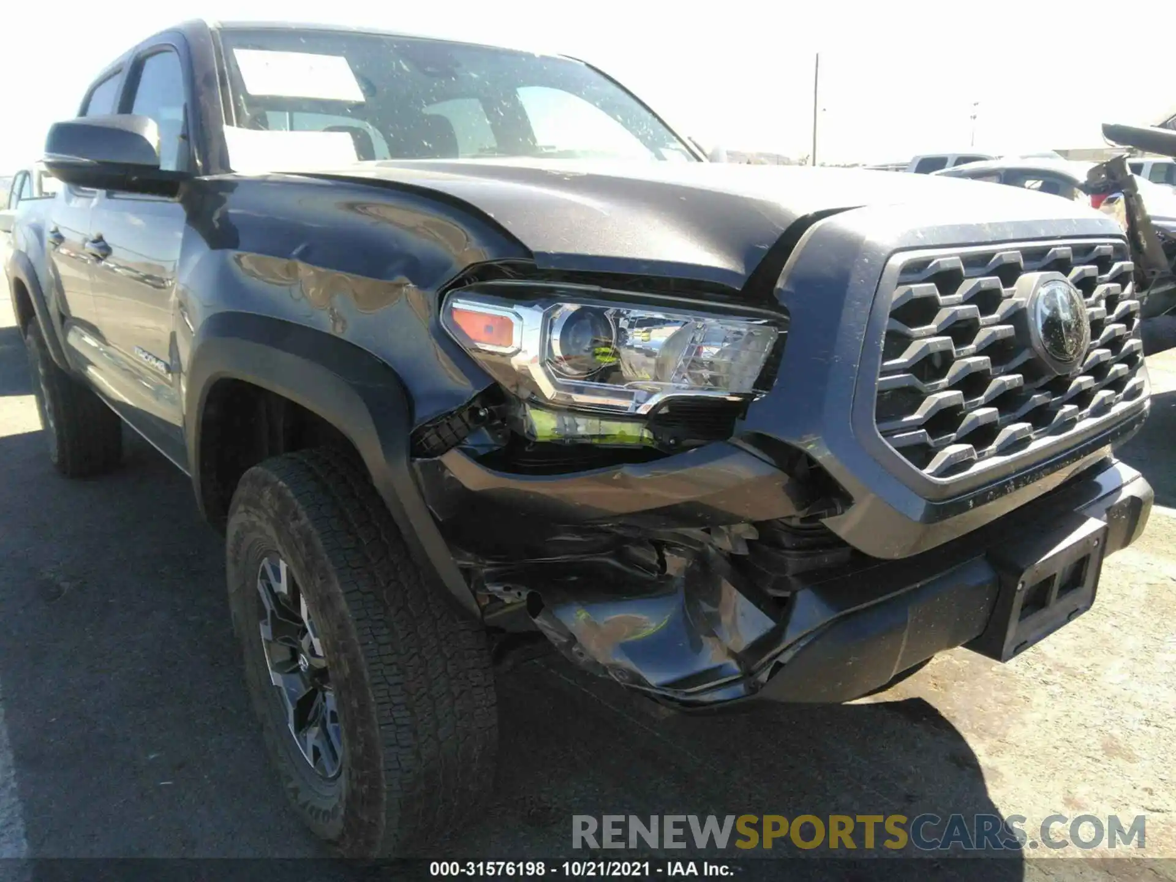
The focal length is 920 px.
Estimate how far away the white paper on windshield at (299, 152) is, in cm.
256.1
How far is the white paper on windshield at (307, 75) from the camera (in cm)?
271.7
